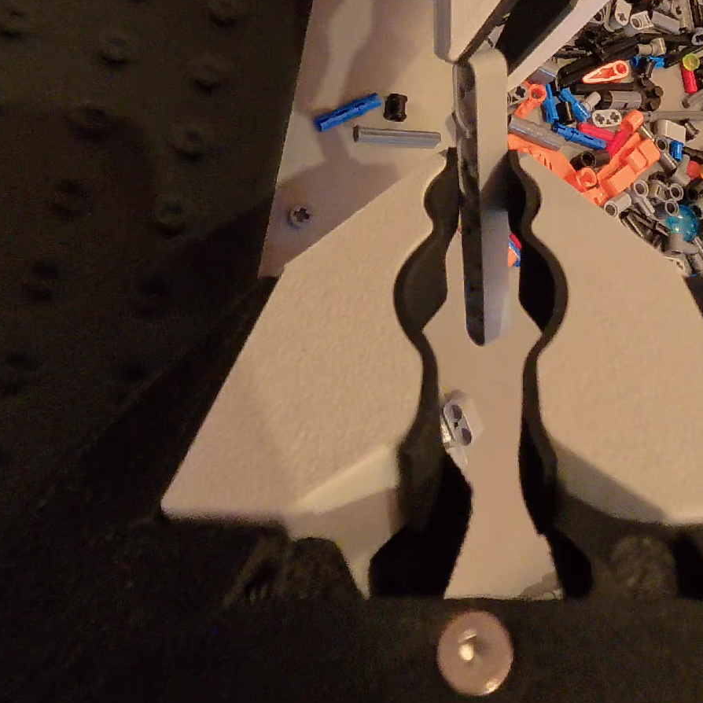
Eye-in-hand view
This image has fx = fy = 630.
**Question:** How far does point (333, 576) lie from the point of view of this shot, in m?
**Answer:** Around 0.065 m.

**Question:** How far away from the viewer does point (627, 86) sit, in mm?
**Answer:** It's roughly 238 mm from the lens.

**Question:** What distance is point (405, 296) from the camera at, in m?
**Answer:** I'd estimate 0.094 m.

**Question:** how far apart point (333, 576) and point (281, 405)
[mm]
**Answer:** roughly 22 mm

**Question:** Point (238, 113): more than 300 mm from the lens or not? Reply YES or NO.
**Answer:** NO

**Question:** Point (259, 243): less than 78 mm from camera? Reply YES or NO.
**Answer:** NO

